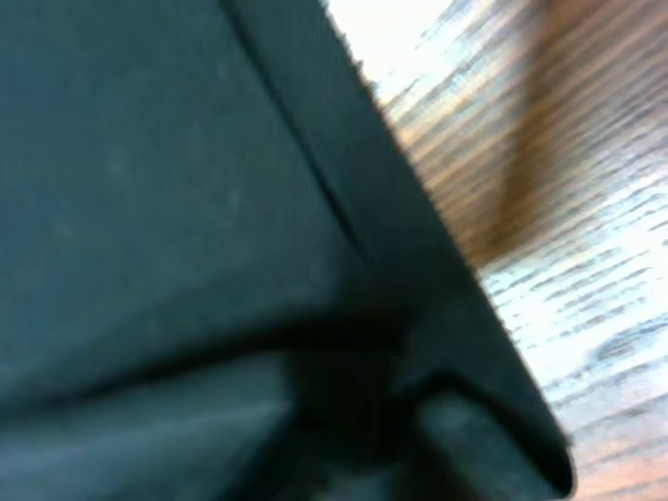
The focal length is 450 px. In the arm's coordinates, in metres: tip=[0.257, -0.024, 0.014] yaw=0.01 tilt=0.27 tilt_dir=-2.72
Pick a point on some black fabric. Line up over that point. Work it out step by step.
Black fabric: pixel (203, 326)
Where the gripper would land: (370, 345)
Offset right in the picture ≈ -0.048 m
Offset up in the picture ≈ -0.006 m, ignoring height (the point only appears above the landing spot because of the viewpoint)
Picture right, in the arm's axes = (cos(yaw), sin(yaw)) = (cos(0.01), sin(0.01)) = (1.000, 0.010)
Picture up, in the arm's axes = (-sin(yaw), cos(yaw)) = (-0.010, 1.000)
Move = offset right × picture right + offset up × picture up = -0.048 × (1.000, 0.010) + (-0.006) × (-0.010, 1.000) = (-0.048, -0.006) m
Goal = tip + move = (0.257, -0.024) + (-0.048, -0.006) = (0.209, -0.030) m
Distance to move = √((-0.048)² + (-0.006)²) = 0.048 m
Lined up to begin with (within 0.02 m)? 0.048 ≥ 0.02, so no
